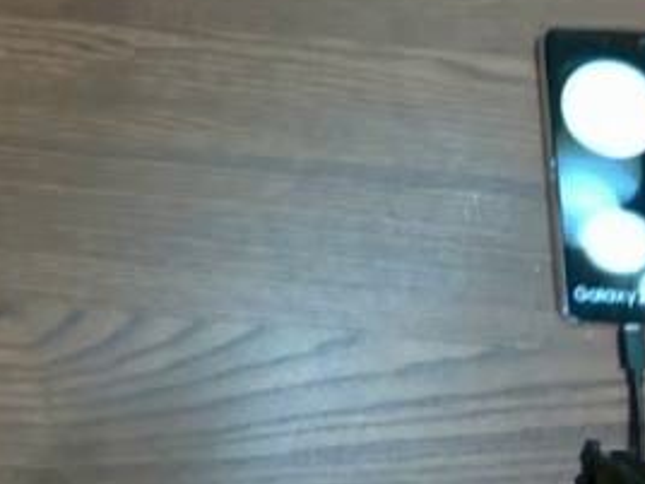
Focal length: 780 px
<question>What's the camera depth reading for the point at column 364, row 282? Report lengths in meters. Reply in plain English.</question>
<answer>About 0.414 metres.</answer>
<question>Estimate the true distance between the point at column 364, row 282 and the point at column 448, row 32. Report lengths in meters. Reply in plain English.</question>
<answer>0.154 metres</answer>
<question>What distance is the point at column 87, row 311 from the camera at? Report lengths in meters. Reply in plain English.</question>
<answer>Its depth is about 0.390 metres.</answer>
